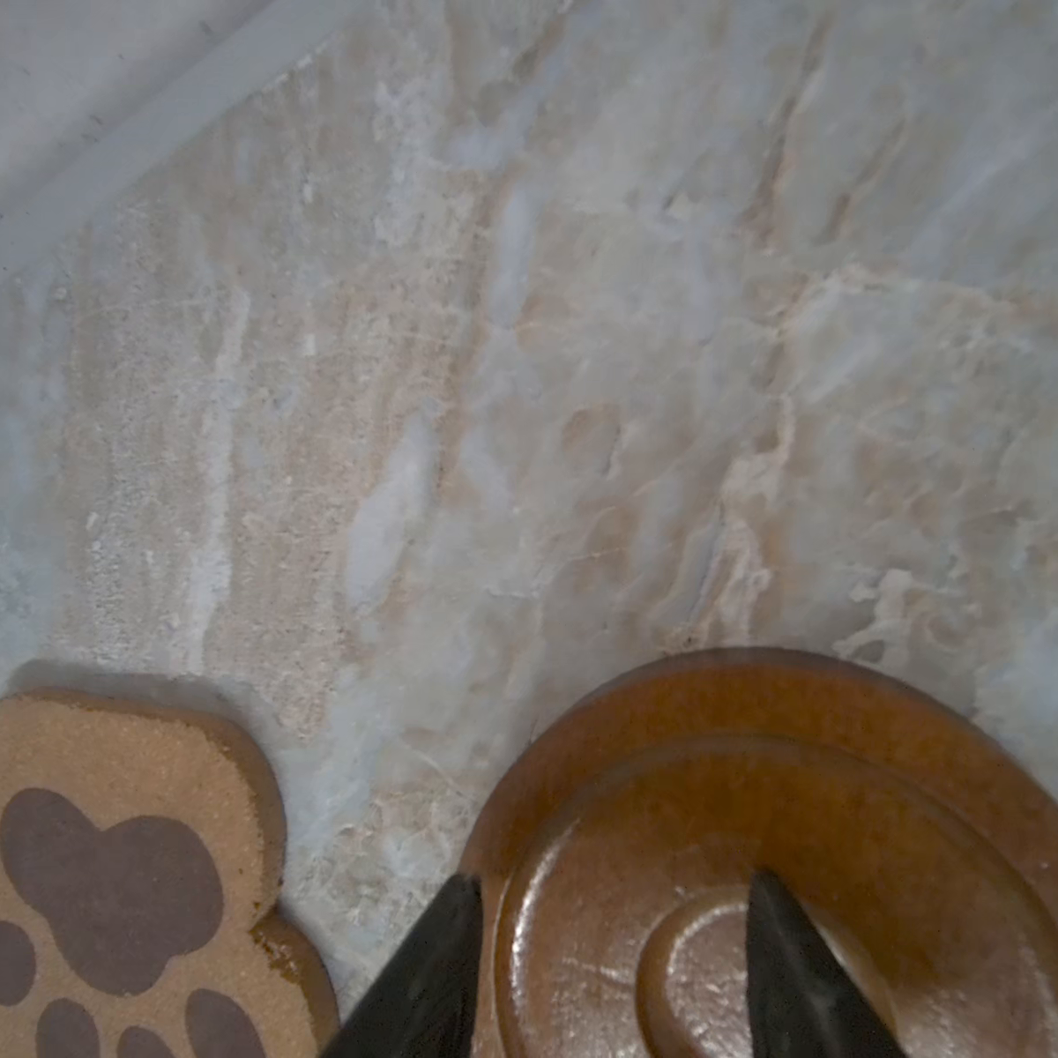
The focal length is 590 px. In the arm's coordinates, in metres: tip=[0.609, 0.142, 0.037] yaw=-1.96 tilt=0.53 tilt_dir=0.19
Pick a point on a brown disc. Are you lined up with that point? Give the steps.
Brown disc: pixel (927, 825)
Where the gripper would land: (595, 904)
Offset right in the image ≈ 0.048 m
Offset up in the image ≈ 0.018 m
Image right, in the arm's axes = (cos(yaw), sin(yaw)) = (cos(-1.96), sin(-1.96)) = (-0.379, -0.925)
Image up, in the arm's axes = (-sin(yaw), cos(yaw)) = (0.925, -0.379)
Move = offset right × image right + offset up × image up = 0.048 × (-0.379, -0.925) + 0.018 × (0.925, -0.379) = (-0.002, -0.051) m
New position = tip + move = (0.609, 0.142) + (-0.002, -0.051) = (0.607, 0.091) m
Distance to move = √((-0.002)² + (-0.051)²) = 0.051 m
Lined up (within 0.02 m)? 0.051 ≥ 0.02, so no
